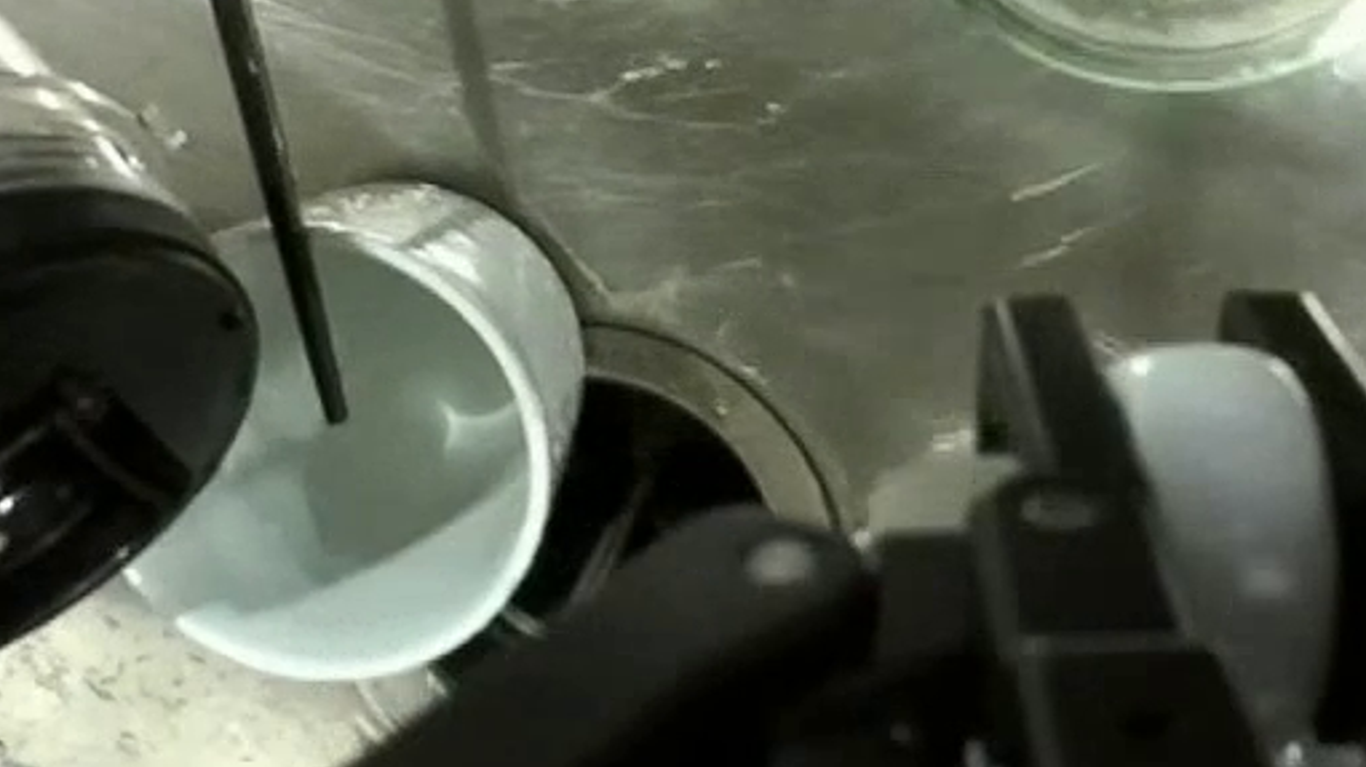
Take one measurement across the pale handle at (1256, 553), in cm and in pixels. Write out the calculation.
Real size ~ 3.0 cm
Opposite edges: (1197, 343), (1309, 736)
Apparent size = sqrt((1309 - 1197)**2 + (736 - 343)**2) = 409 px
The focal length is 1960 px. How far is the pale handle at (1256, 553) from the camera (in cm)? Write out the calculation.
Depth = focal length * real size / apparent size = 1960 * 3.0 / 409 = 14.4 cm
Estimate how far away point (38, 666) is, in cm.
44.9
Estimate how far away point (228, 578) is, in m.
0.377
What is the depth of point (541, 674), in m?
0.108
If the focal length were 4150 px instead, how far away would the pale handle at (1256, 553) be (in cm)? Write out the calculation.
Depth = focal length * real size / apparent size = 4150 * 3.0 / 409 = 30.4 cm
